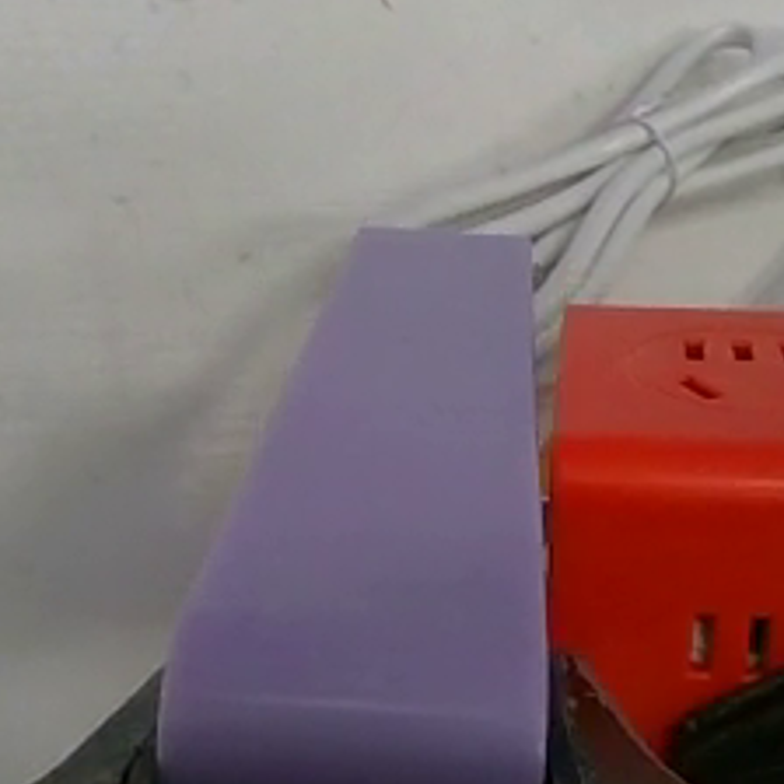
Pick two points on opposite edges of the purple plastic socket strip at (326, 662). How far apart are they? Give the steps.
Physical span ≈ 3.1 cm
Edge pixels: (172, 658), (546, 669)
Span in pixels = sqrt((546 - 172)^2 + (669 - 658)^2) = 374 px
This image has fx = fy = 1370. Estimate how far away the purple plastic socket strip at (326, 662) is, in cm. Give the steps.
Distance = focal length * physical span / span in pixels = 1370 * 3.1 / 374 = 11.4 cm
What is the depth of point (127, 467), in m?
0.298
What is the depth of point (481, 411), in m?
0.156
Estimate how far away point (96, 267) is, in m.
0.303
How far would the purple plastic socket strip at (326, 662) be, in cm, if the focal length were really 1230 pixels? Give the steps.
Distance = focal length * physical span / span in pixels = 1230 * 3.1 / 374 = 10.2 cm
